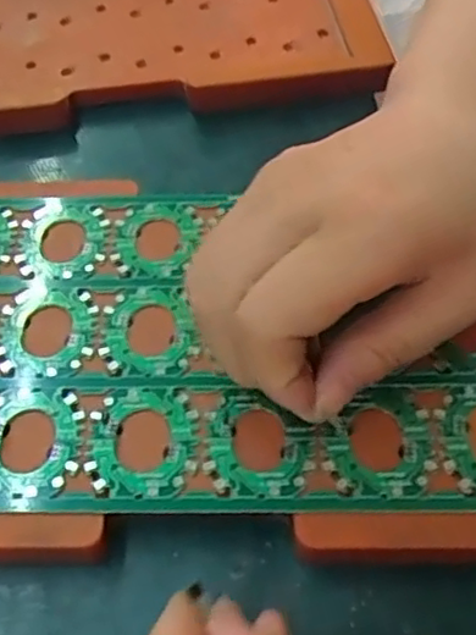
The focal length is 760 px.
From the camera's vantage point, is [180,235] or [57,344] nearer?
[57,344]

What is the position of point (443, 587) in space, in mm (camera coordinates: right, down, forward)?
(57, 75, 219)

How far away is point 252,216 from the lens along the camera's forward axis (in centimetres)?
20.8

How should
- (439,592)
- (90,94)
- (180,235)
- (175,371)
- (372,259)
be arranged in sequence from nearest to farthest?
1. (372,259)
2. (439,592)
3. (175,371)
4. (180,235)
5. (90,94)

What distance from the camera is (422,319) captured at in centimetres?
21.5

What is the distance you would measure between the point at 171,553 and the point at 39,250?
11.6cm

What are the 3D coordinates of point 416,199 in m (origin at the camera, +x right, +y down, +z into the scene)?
(0.047, -0.031, 0.197)

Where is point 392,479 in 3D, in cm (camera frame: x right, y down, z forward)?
(4.4, 4.5, 22.0)

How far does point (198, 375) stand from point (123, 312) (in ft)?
0.116

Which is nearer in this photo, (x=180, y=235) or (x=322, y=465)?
(x=322, y=465)

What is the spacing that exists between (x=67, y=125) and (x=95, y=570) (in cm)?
19.1

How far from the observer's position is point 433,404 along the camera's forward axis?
0.767 ft

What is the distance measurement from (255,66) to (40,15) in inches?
4.47

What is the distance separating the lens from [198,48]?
1.118 feet

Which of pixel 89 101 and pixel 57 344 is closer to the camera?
pixel 57 344

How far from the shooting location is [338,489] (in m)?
0.218

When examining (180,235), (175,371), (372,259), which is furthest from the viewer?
(180,235)

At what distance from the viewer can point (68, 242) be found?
27.0 centimetres

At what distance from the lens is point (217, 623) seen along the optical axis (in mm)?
181

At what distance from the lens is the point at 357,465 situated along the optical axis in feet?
0.728

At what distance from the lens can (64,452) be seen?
0.735 ft

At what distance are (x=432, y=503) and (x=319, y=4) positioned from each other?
250 mm

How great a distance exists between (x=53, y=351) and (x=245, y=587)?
0.308 ft
